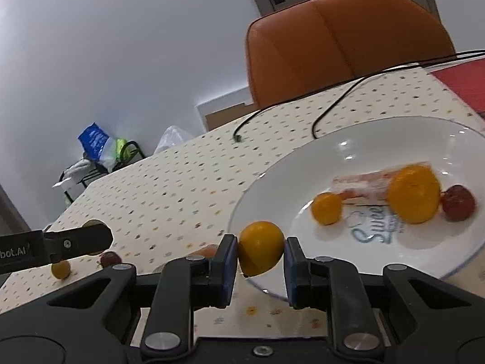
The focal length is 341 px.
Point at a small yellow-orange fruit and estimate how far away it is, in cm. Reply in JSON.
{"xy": [260, 248], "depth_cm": 12.7}
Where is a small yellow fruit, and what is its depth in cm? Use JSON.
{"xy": [326, 209], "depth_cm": 25.7}
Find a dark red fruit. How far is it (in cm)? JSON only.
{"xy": [458, 203], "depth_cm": 19.6}
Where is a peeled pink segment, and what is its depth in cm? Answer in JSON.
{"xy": [362, 183], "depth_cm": 26.1}
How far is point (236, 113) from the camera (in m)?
1.818
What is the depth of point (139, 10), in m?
1.648
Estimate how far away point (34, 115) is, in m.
2.019
